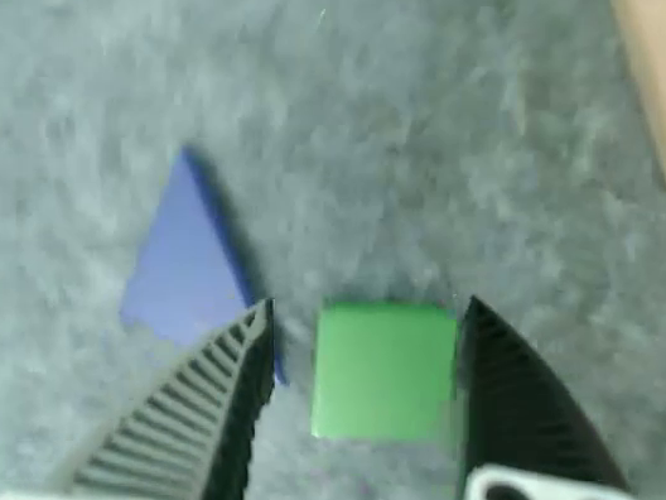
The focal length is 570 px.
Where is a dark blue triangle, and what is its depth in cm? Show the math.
Pixel: (191, 258)
Opposite edges: (149, 233), (248, 272)
Apparent size = √((248 - 149)² + (272 - 233)²) = 106 px
Physical size ≈ 2.6 cm
Depth = focal length × physical size / apparent size = 570 × 2.6 / 106 = 14.0 cm
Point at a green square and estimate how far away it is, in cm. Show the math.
Pixel: (385, 369)
Opposite edges: (380, 440), (388, 303)
Apparent size = √((388 - 380)² + (440 - 303)²) = 137 px
Physical size ≈ 3.4 cm
Depth = focal length × physical size / apparent size = 570 × 3.4 / 137 = 14.1 cm
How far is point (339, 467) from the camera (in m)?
0.155
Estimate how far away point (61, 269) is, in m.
0.147
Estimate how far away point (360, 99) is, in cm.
13.6
